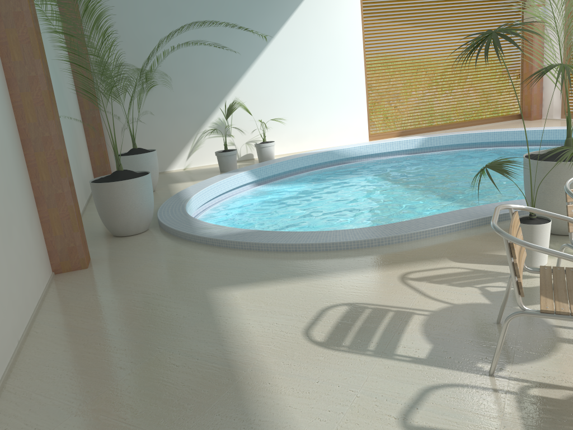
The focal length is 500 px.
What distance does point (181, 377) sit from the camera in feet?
8.76

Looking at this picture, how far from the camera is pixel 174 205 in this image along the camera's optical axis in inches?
253

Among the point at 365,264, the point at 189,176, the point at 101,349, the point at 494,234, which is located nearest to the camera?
the point at 101,349

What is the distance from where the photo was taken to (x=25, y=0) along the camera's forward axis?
3999 millimetres

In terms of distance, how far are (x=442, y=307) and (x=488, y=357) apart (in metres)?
0.60

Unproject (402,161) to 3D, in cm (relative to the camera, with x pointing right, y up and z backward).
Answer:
(226, 104, -969)

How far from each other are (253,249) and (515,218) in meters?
2.53

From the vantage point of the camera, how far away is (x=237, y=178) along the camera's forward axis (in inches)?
325

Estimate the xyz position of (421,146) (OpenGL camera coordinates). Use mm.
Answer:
(2784, 1412, -10222)

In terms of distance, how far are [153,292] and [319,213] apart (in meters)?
3.19

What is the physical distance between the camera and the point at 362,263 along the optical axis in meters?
4.00

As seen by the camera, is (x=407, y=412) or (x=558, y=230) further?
(x=558, y=230)

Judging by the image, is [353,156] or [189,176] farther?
[353,156]

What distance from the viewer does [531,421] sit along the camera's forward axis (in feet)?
6.79

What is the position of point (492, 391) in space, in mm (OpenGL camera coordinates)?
(949, -813, -2285)

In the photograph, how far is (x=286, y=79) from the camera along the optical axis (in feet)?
33.1

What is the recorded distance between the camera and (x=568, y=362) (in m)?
2.44

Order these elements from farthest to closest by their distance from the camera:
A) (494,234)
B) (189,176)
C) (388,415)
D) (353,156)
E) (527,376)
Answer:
(353,156) > (189,176) > (494,234) > (527,376) > (388,415)

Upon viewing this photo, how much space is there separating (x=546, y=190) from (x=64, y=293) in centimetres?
400

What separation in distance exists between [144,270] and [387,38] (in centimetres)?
863

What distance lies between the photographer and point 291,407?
2325 mm

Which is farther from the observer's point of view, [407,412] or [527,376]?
[527,376]

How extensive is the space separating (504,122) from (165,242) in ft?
31.2
